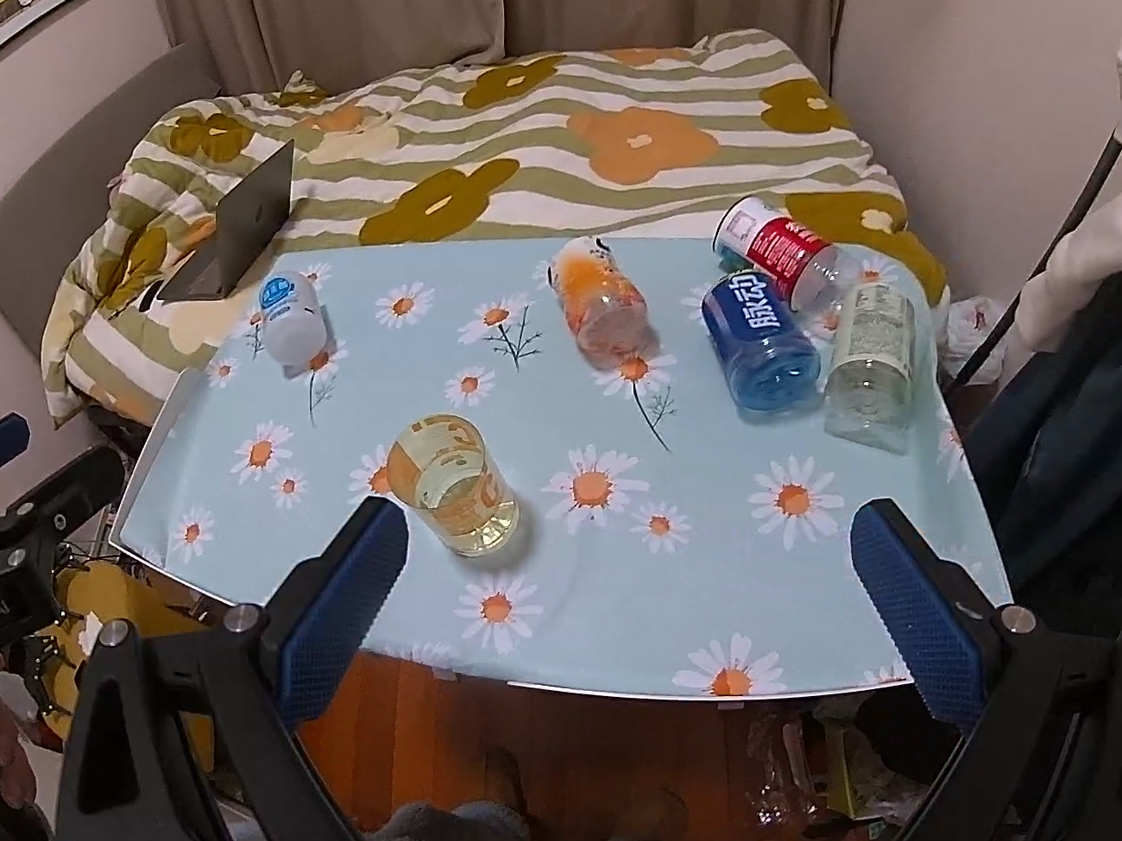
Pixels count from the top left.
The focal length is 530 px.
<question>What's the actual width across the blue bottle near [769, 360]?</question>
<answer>5.9 cm</answer>
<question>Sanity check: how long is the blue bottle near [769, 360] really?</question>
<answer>10.6 cm</answer>
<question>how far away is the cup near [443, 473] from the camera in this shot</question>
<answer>27.7 cm</answer>
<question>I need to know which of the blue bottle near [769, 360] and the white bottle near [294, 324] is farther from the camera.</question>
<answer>the white bottle</answer>
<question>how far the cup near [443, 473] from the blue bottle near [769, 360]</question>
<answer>21.5 cm</answer>
